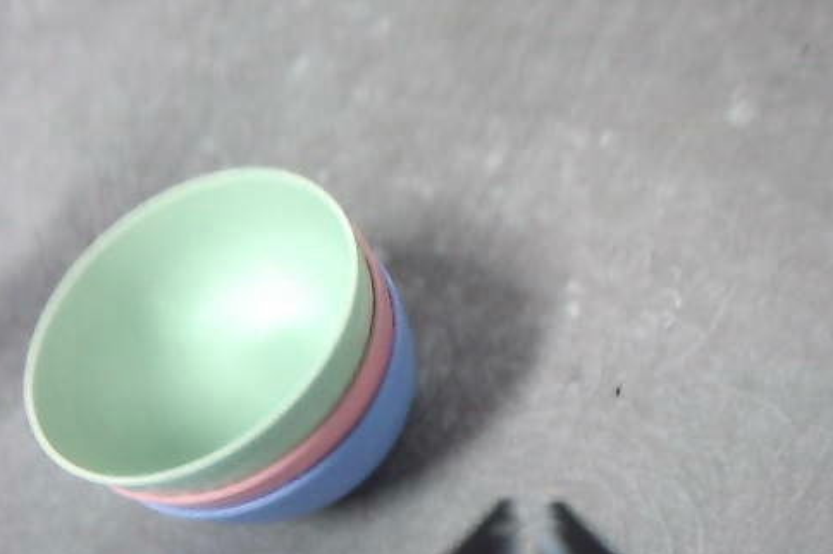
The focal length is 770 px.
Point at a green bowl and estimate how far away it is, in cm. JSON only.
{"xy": [200, 339], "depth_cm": 40.3}
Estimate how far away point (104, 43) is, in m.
0.640
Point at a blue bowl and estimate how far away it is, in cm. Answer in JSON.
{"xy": [341, 472], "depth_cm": 33.2}
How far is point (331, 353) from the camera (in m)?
0.293
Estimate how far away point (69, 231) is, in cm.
53.5
